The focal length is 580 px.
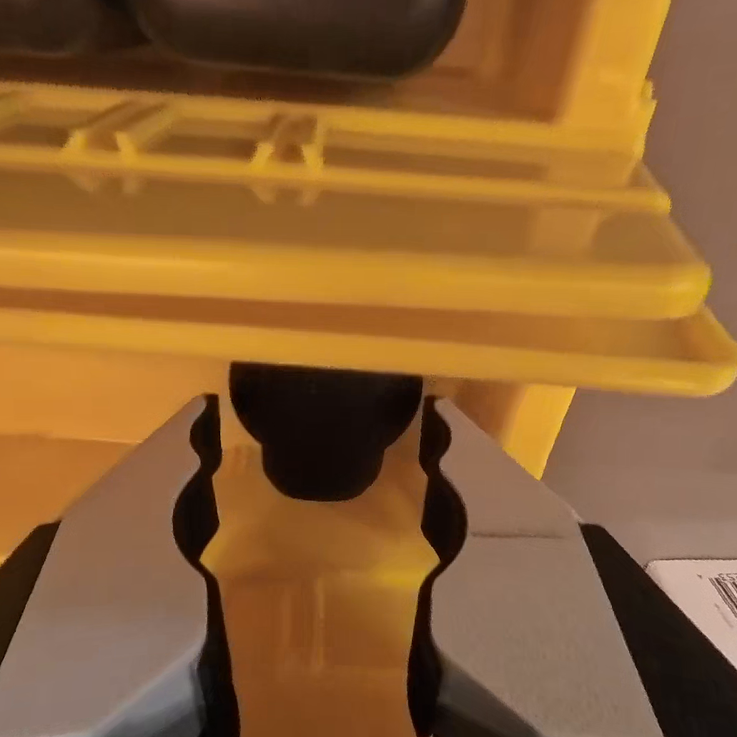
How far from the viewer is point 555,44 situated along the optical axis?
0.105 metres

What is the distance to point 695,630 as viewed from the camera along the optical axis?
75 millimetres

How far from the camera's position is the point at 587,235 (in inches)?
2.78

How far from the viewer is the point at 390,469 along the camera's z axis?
0.571 ft

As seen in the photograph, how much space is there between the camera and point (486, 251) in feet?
0.207

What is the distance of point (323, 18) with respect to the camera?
0.270 feet

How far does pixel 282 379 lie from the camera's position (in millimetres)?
121

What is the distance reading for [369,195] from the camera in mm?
74
